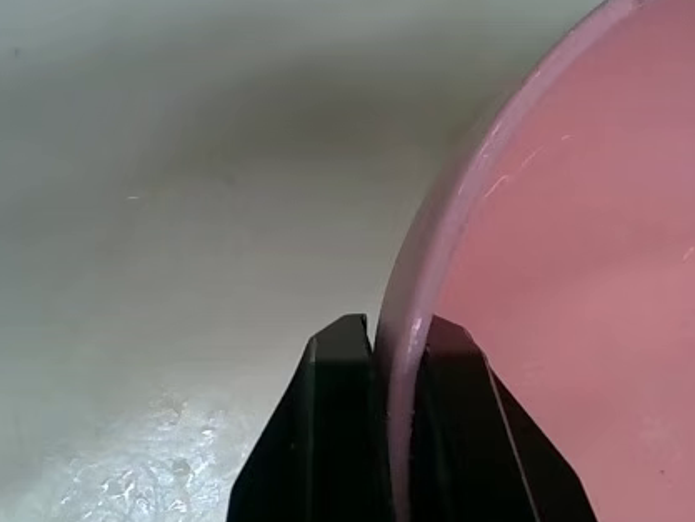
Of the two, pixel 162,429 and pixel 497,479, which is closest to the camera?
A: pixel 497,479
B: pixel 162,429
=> A: pixel 497,479
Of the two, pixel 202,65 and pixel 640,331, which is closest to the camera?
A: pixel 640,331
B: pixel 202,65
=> A: pixel 640,331
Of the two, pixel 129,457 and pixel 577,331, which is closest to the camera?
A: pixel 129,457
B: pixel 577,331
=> B: pixel 577,331
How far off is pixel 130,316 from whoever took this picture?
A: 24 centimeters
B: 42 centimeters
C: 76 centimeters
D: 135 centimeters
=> A: 24 centimeters
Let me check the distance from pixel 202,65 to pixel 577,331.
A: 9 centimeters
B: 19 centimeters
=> B: 19 centimeters
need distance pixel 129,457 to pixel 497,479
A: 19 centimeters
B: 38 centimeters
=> A: 19 centimeters
